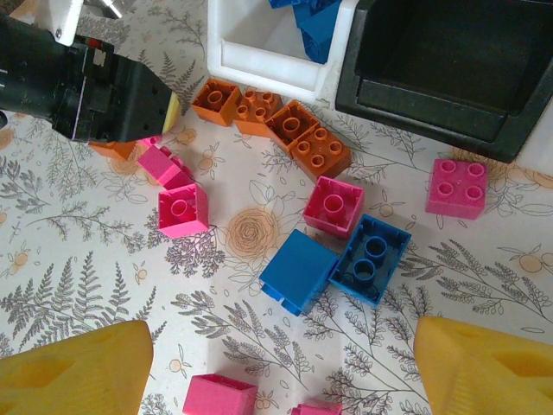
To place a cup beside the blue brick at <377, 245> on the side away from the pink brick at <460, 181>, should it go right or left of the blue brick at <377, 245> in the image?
Left.

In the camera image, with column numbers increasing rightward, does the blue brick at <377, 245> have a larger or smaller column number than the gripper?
Larger.

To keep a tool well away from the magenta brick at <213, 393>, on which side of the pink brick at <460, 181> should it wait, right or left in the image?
Right.

